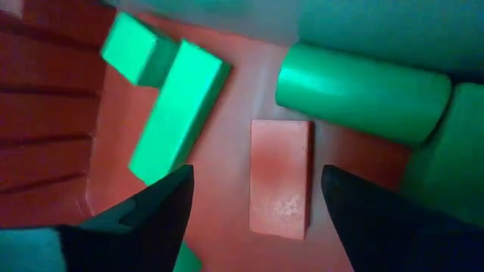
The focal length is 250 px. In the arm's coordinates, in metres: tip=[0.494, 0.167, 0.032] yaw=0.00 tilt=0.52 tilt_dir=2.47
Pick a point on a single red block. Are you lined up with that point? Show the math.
Single red block: at (281, 179)
Where the gripper would land: (274, 171)
Gap right in the image ≈ 0.004 m
Gap up in the image ≈ -0.003 m
Image right, in the arm's axes = (cos(yaw), sin(yaw)) = (cos(0.00), sin(0.00)) = (1.000, 0.000)
Image up, in the arm's axes = (-sin(yaw), cos(yaw)) = (0.000, 1.000)
Move = gap right · image right + gap up · image up = 0.004 · (1.000, 0.000) + (-0.003) · (0.000, 1.000) = (0.004, -0.003) m
New position = tip + move = (0.494, 0.167) + (0.004, -0.003) = (0.498, 0.164) m
Distance to move = √(0.004² + (-0.003)²) = 0.005 m
Lined up (within 0.02 m)? 0.005 < 0.02, so yes
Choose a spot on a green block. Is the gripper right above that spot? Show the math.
Green block: at (179, 111)
Where the gripper would land: (274, 171)
Gap right in the image ≈ -0.057 m
Gap up in the image ≈ 0.031 m
Image right, in the arm's axes = (cos(yaw), sin(yaw)) = (cos(0.00), sin(0.00)) = (1.000, 0.000)
Image up, in the arm's axes = (-sin(yaw), cos(yaw)) = (0.000, 1.000)
Move = gap right · image right + gap up · image up = -0.057 · (1.000, 0.000) + 0.031 · (0.000, 1.000) = (-0.057, 0.031) m
New position = tip + move = (0.494, 0.167) + (-0.057, 0.031) = (0.437, 0.198) m
Distance to move = √((-0.057)² + 0.031²) = 0.065 m
Lined up (within 0.02 m)? 0.065 ≥ 0.02, so no
